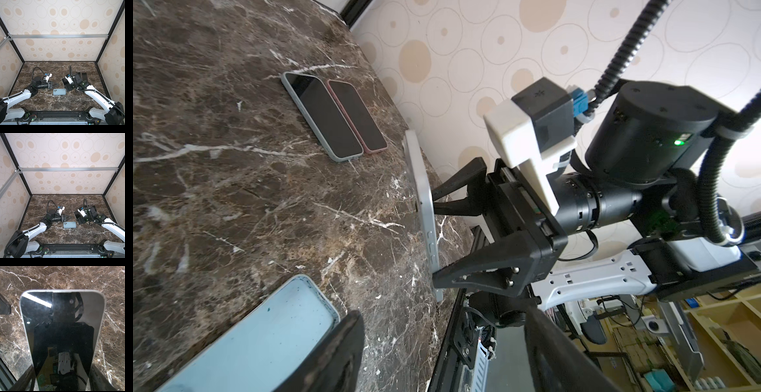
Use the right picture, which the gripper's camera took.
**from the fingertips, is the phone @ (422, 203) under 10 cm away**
Yes

